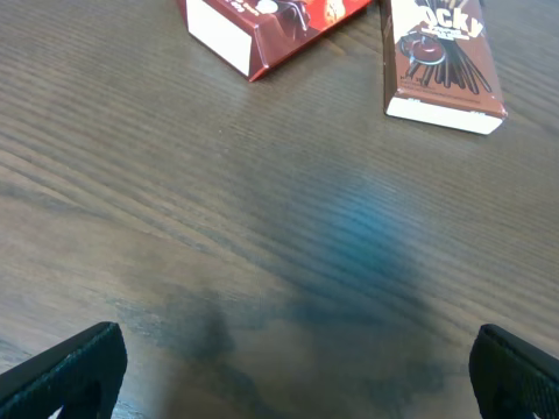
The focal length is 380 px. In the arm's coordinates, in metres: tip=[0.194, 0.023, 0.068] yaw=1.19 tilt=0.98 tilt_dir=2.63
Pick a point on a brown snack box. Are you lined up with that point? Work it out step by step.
Brown snack box: pixel (444, 92)
Spot straight below the gripper: (254, 375)
Error right in the image ≈ 0.106 m
Error up in the image ≈ 0.165 m
Image right, in the arm's axes = (cos(yaw), sin(yaw)) = (cos(1.19), sin(1.19)) = (0.372, 0.928)
Image up, in the arm's axes = (-sin(yaw), cos(yaw)) = (-0.928, 0.372)
Move = error right · image right + error up · image up = 0.106 · (0.372, 0.928) + 0.165 · (-0.928, 0.372) = (-0.114, 0.160) m
Target = tip + move = (0.194, 0.023) + (-0.114, 0.160) = (0.080, 0.183) m
Distance to move = √((-0.114)² + 0.160²) = 0.196 m
Lined up (within 0.02 m)? 0.196 ≥ 0.02, so no
